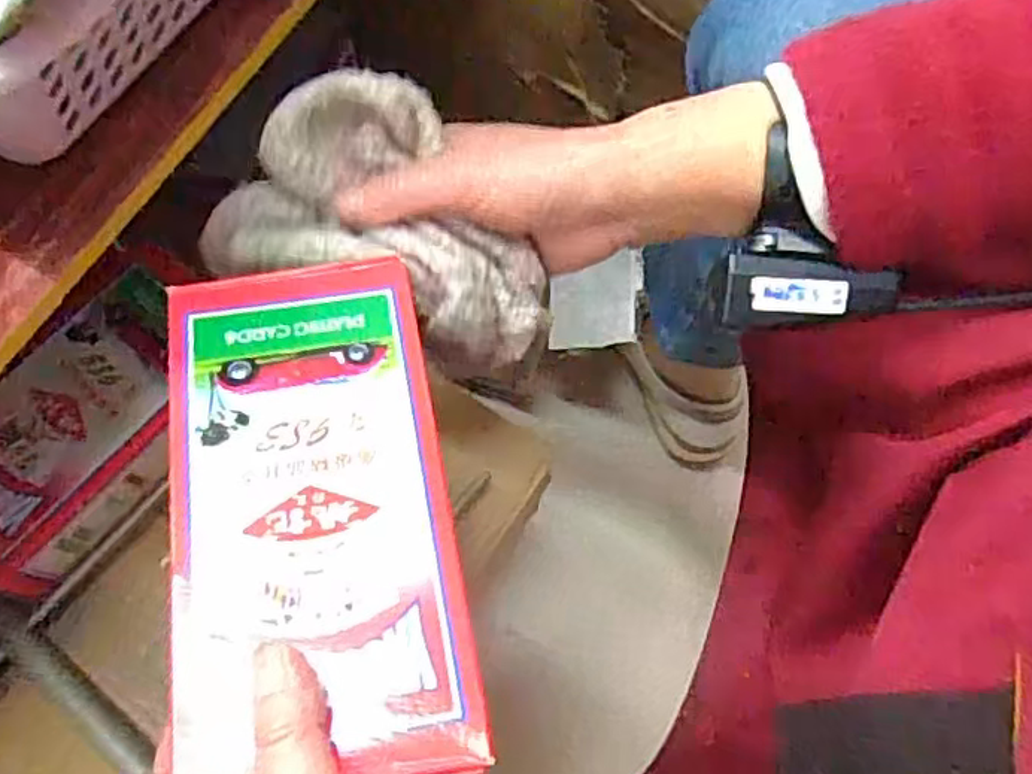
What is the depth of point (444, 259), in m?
0.327
